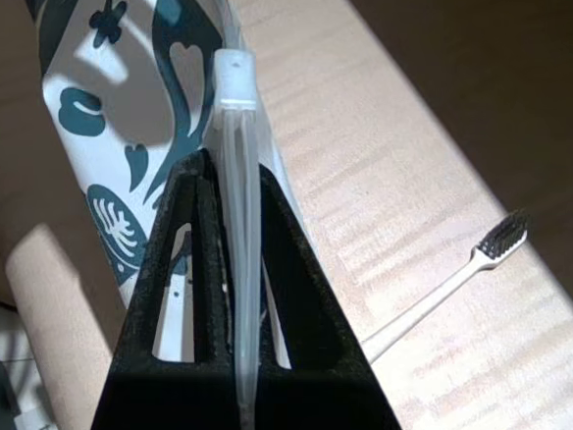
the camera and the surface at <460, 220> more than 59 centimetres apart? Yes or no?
no

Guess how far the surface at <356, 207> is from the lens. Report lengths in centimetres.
28.2 centimetres

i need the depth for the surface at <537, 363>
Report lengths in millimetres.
261 millimetres

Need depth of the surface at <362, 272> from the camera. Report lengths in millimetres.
268 millimetres

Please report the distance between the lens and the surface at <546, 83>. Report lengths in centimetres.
32.9 centimetres

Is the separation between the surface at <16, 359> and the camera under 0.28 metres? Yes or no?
no

